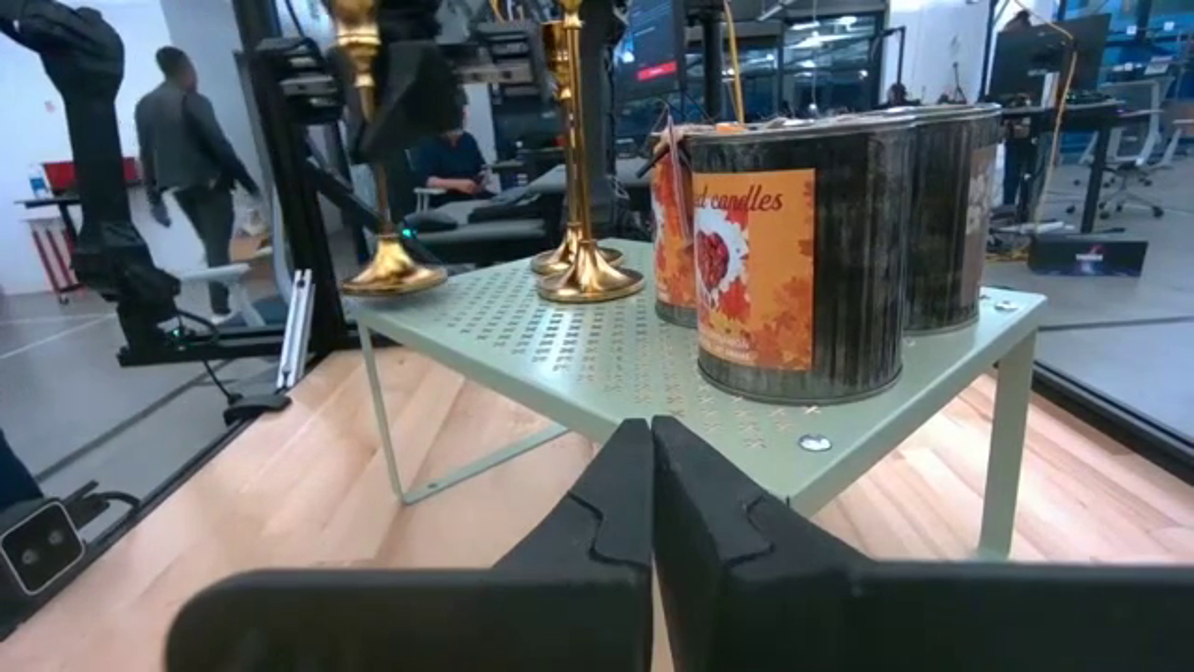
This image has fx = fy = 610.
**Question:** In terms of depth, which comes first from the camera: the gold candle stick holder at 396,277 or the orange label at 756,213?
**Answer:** The orange label.

